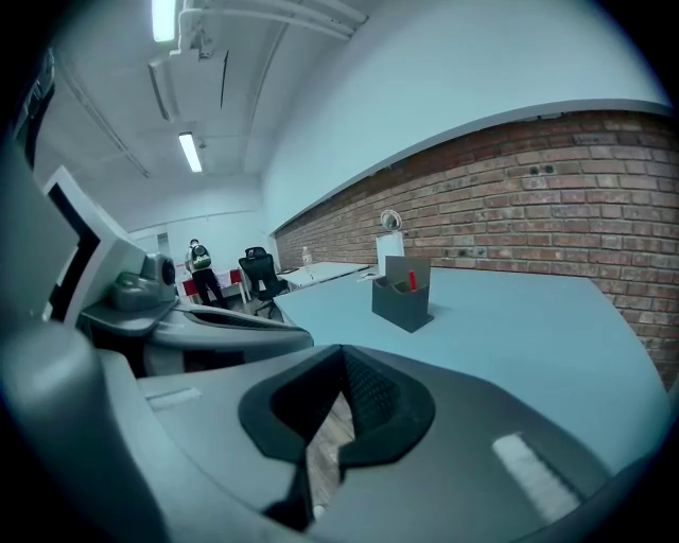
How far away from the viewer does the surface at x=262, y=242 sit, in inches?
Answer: 145.6 inches
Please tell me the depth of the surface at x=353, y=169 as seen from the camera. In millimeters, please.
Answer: 1001 millimeters
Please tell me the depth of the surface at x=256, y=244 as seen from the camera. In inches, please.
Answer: 143.2 inches
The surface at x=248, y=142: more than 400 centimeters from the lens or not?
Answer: No
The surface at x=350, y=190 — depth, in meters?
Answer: 1.263 meters
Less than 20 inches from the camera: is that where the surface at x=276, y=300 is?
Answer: No
